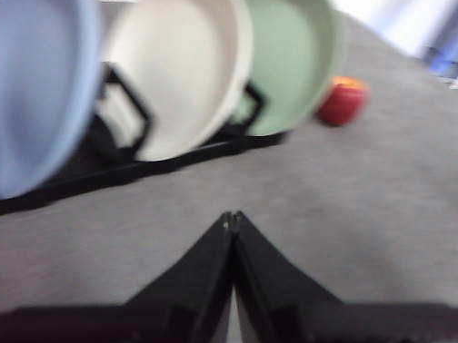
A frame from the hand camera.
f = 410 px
(1) how far away is the blue plate at x=32, y=73 from the camera in this shot
A. 189 mm B. 379 mm
Solution: B
(2) For alignment with the blue plate at x=32, y=73, would you move the gripper left or right?
A. left B. right
Solution: A
(3) Tell me how far the end effector's fingertips are from the pale green plate at x=296, y=23.
A. 310 mm B. 442 mm
Solution: B
